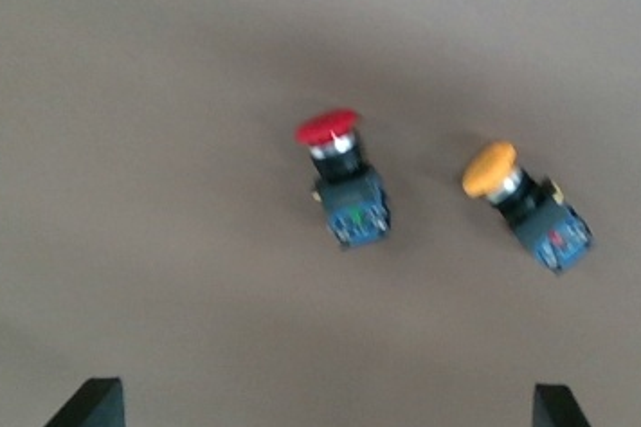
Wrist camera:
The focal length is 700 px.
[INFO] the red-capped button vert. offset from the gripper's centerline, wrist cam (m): up: 0.044
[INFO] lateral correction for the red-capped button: left
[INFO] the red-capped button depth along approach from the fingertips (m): 0.248
